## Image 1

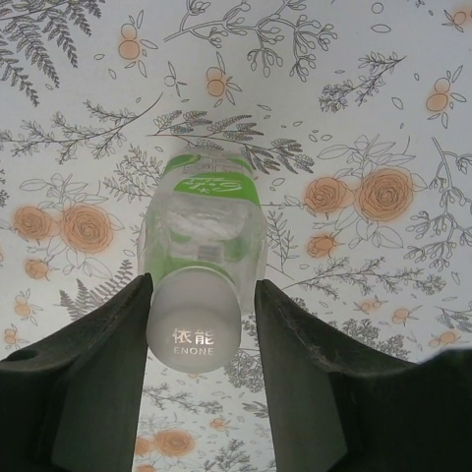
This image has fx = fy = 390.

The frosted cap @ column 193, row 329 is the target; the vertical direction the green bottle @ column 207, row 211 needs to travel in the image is down.
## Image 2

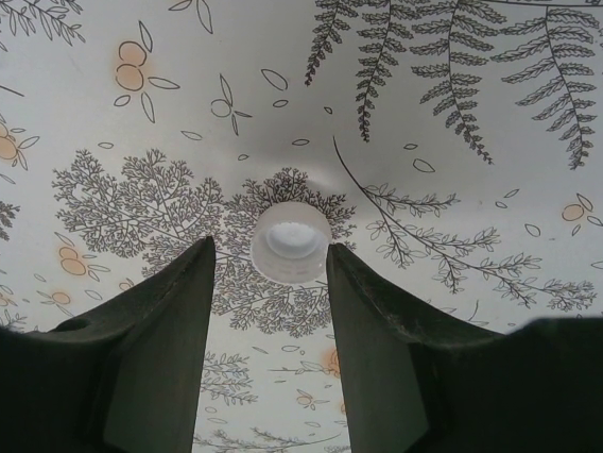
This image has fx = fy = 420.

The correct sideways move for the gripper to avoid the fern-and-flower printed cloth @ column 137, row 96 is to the right.
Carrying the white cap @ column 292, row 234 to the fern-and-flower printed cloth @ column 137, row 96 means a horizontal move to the left in the frame.
